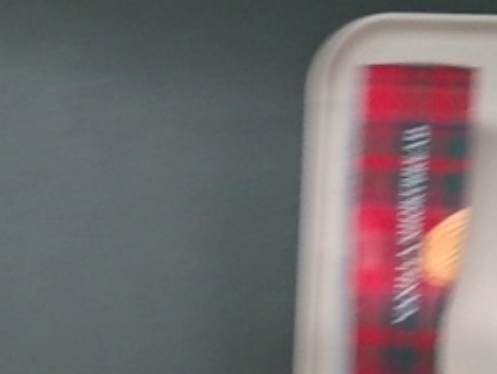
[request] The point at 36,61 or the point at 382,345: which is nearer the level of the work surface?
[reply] the point at 36,61
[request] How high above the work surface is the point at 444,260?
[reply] 10 cm
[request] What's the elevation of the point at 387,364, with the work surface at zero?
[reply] 10 cm
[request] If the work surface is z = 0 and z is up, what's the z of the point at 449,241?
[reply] 10 cm
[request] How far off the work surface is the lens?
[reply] 37 cm
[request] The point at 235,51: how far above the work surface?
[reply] 0 cm
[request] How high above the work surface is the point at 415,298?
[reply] 10 cm
